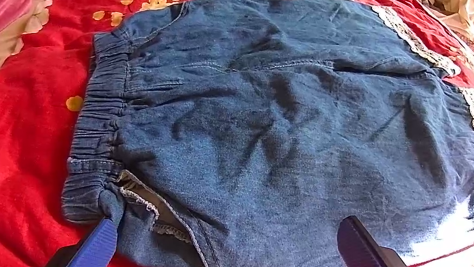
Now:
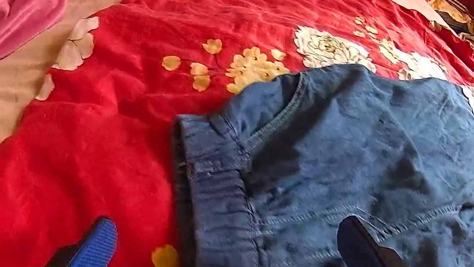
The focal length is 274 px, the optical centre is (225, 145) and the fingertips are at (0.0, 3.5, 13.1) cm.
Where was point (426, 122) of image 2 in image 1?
[311, 24]
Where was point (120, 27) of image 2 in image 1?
[67, 1]
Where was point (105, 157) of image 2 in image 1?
[50, 64]
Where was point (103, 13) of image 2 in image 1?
out of view
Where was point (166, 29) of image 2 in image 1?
out of view
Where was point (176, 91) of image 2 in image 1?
[100, 29]
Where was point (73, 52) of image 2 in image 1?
[36, 22]
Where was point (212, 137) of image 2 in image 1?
[111, 39]
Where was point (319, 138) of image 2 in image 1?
[181, 26]
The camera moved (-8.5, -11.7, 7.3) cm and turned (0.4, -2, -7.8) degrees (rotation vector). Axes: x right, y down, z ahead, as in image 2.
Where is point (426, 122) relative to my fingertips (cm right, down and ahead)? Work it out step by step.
In image 1: (311, 24)
Lens distortion: too large to triangulate
Estimated depth ≈ 25.0 cm
Right of the camera ≈ 23.0 cm
Down from the camera ≈ -2.6 cm
From the fingertips = (right, down, depth) - fingertips = (23.0, -2.6, 25.0) - (0.0, 3.5, 13.1) = (23.0, -6.1, 11.9) cm
Would the fingertips close on that exact spot? no
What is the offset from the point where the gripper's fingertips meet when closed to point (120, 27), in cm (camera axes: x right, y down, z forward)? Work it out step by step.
In image 1: (67, 1)
Lens distortion: too large to triangulate
Estimated depth ≈ 25.0 cm
Right of the camera ≈ -10.8 cm
Down from the camera ≈ -12.1 cm
From the fingertips = (right, down, depth) - fingertips = (-10.8, -12.1, 25.0) - (0.0, 3.5, 13.1) = (-10.8, -15.6, 11.9) cm
Would the fingertips close on that exact spot? no
